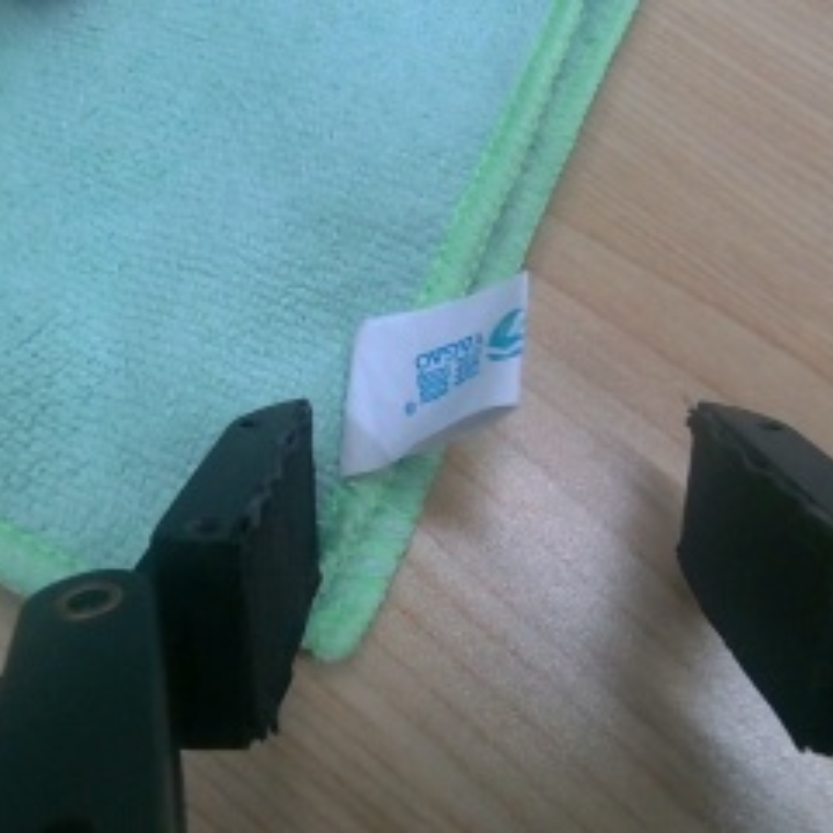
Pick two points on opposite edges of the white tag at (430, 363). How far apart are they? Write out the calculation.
Physical size ≈ 1.9 cm
Edge pixels: (415, 313), (452, 436)
Apparent size = √((452 − 415)² + (436 − 313)²) = 128 px
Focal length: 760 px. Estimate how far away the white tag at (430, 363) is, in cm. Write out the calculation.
Distance from the camera = focal length × physical size ÷ apparent size = 760 × 1.9 ÷ 128 = 11.3 cm
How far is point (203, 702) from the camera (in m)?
0.068
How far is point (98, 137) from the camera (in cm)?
13.4
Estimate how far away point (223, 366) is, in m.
0.104
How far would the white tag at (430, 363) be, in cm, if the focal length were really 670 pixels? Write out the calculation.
Distance from the camera = focal length × physical size ÷ apparent size = 670 × 1.9 ÷ 128 = 9.9 cm
